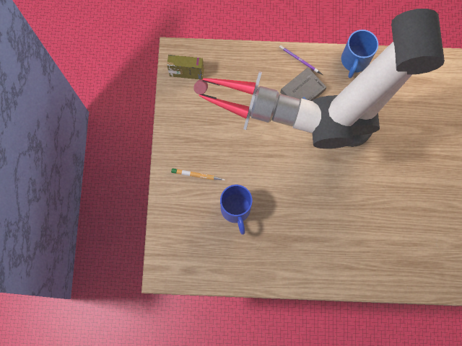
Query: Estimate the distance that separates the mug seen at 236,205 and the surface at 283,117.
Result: Around 0.34m.
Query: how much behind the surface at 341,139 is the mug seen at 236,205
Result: Around 0.29m.
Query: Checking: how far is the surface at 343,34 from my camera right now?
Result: Around 2.26m.
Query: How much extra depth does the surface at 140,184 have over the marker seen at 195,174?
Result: Around 0.68m.
